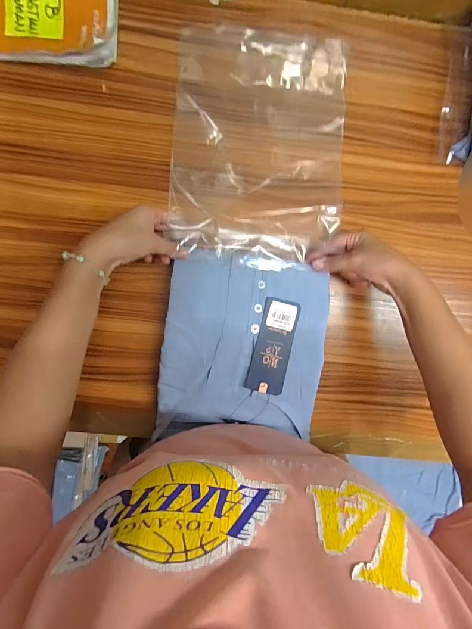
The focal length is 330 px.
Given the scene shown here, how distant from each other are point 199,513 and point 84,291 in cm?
23.7

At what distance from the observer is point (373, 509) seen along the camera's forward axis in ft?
0.724

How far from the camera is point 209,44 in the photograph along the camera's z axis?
1.457 ft

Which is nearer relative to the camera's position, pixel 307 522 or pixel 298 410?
pixel 307 522

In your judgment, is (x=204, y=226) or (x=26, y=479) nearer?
(x=26, y=479)

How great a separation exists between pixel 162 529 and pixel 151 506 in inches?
0.58

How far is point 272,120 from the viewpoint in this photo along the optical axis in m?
0.453

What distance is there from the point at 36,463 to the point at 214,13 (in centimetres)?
56.8

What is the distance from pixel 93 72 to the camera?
43.3cm

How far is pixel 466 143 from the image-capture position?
18.01 inches

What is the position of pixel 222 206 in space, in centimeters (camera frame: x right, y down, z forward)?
(-1.8, -14.1, 43.8)

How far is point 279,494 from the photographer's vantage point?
0.740ft

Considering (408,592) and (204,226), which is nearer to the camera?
(408,592)

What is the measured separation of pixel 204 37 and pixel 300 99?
15.1 centimetres

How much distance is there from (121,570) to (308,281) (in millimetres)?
354

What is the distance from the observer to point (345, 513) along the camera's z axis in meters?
0.213

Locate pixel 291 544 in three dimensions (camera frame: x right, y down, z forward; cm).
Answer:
(3.3, 13.7, 20.0)

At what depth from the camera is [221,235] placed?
428 mm

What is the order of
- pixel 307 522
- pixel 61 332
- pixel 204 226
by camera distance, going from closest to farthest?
1. pixel 307 522
2. pixel 61 332
3. pixel 204 226

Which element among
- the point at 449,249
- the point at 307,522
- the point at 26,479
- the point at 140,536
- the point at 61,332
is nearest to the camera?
the point at 140,536

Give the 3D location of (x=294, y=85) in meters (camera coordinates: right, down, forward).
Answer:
(0.078, -0.307, 0.449)

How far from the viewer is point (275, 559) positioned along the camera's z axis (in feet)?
0.628

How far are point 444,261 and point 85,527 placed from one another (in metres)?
0.511
